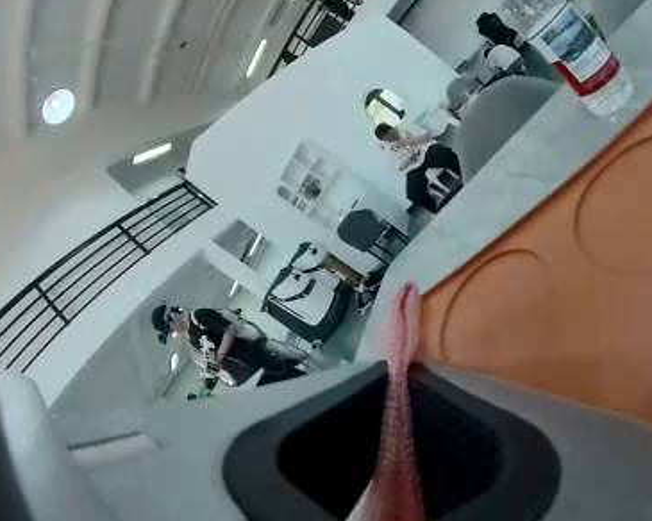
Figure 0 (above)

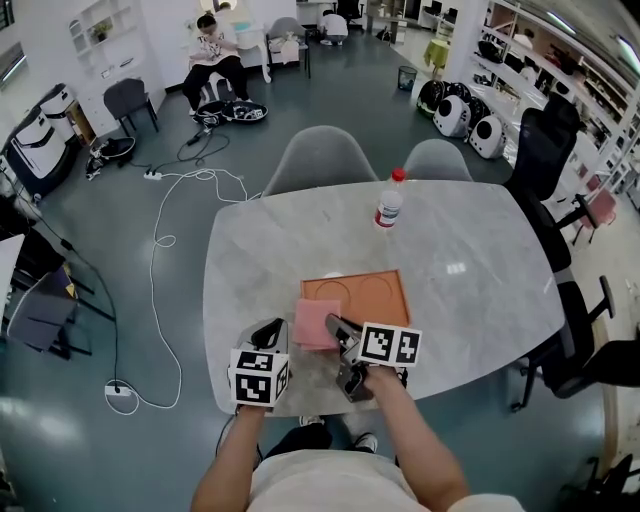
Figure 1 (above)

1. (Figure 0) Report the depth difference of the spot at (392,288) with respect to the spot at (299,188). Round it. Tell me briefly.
I'd say -3.3 metres.
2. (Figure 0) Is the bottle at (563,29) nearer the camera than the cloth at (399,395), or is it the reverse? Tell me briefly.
The cloth sits closer.
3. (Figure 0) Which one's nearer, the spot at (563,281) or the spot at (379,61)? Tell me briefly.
The spot at (563,281) is closer to the camera.
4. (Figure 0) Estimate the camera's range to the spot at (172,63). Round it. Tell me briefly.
4.4 metres or so.
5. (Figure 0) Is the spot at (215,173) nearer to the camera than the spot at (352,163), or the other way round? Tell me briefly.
The spot at (352,163) is closer.
